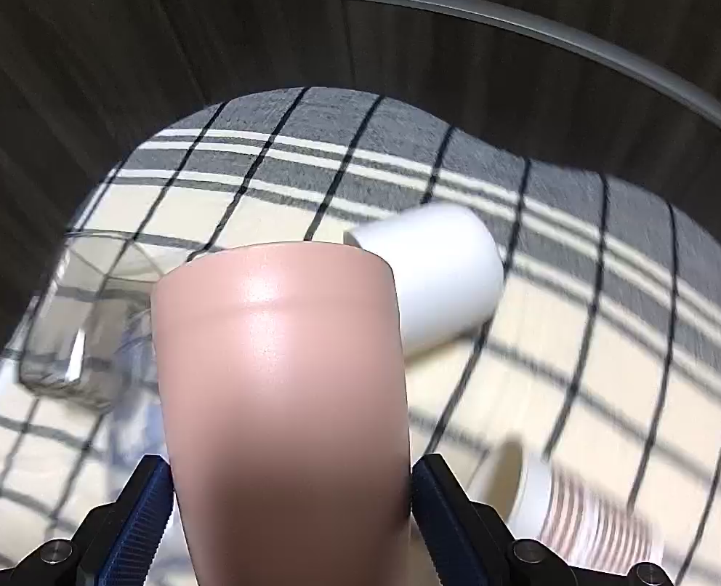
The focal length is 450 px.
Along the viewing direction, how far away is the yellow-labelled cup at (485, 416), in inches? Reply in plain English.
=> I can't answer that: there isn't a yellow-labelled cup in the photo.
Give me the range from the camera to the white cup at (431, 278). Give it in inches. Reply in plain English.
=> The camera is 7.7 inches from the white cup at (431, 278).
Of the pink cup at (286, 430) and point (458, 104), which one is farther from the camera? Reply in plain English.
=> It would be point (458, 104).
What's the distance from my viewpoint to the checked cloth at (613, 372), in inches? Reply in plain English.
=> It's roughly 9.1 inches from the lens.
